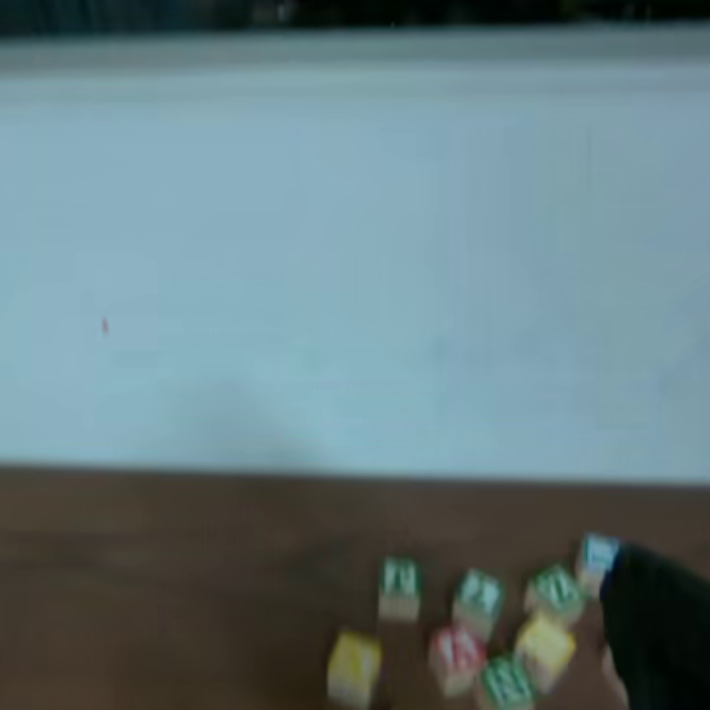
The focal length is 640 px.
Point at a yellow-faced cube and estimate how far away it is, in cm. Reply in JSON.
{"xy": [355, 651], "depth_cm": 44.6}
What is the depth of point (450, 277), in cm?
48.7
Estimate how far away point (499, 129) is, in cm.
41.9
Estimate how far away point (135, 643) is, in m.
0.488
